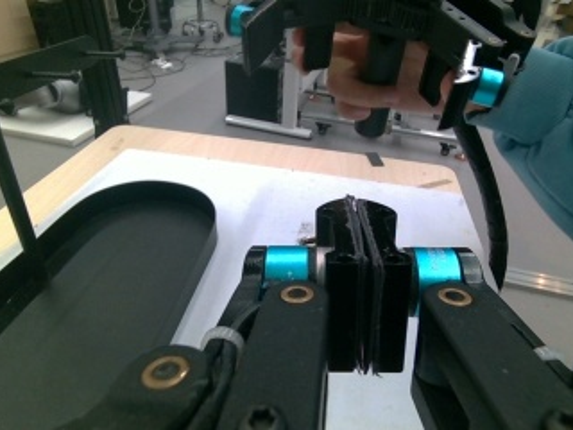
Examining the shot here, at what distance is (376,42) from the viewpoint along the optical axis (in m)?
0.23

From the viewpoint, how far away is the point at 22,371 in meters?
0.30

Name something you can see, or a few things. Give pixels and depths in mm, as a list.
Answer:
- thin black stand [11, 192]: 318 mm

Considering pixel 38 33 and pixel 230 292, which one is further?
pixel 38 33

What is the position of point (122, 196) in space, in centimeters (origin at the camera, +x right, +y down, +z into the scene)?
(-19.2, -2.2, 47.3)

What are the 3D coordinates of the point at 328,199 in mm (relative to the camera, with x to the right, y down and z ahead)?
(57, -20, 518)

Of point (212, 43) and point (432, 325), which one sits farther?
point (212, 43)

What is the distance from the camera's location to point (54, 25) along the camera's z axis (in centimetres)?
253.4

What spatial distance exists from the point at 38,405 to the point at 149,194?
25.3 centimetres

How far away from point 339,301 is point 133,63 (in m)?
3.33

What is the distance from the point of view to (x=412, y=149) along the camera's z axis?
2135 mm

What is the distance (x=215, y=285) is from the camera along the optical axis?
0.39 meters

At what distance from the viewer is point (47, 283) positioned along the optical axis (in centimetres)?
37.5

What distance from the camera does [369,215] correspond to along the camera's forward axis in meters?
0.10

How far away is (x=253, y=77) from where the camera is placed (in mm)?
2067

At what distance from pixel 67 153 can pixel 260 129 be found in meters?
0.96

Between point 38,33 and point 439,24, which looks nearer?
point 439,24

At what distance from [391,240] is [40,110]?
254.9cm
